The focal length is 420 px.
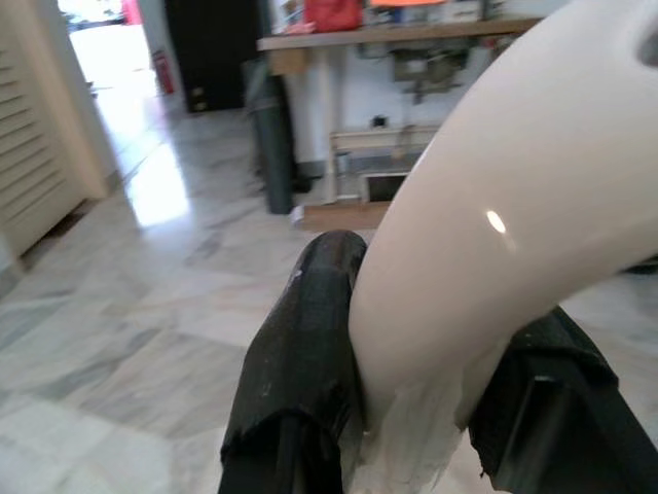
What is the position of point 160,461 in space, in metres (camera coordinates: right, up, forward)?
(-0.361, -0.462, 0.886)

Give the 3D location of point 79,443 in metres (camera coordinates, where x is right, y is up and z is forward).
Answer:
(-0.560, -0.443, 0.929)

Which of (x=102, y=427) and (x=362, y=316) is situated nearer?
(x=362, y=316)

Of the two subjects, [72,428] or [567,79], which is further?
[72,428]

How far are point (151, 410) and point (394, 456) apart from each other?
42.19 inches

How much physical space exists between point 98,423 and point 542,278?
1.145m

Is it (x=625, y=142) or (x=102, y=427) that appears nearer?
(x=625, y=142)

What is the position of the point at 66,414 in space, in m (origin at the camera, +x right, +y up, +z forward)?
(-0.629, -0.404, 0.990)

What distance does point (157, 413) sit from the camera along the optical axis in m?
0.976

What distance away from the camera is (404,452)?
0.238 ft

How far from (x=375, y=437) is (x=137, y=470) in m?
1.007

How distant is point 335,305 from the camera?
0.062 metres

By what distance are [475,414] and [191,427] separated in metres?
1.013

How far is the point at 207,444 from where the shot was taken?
0.911m

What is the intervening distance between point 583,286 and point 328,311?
3.8cm

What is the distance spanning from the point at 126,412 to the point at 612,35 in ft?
3.762

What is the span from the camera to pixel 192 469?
870 mm

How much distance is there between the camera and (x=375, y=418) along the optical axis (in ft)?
0.212

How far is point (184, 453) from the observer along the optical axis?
0.898 metres

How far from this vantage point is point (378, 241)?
0.059m

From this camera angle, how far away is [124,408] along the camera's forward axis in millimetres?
992
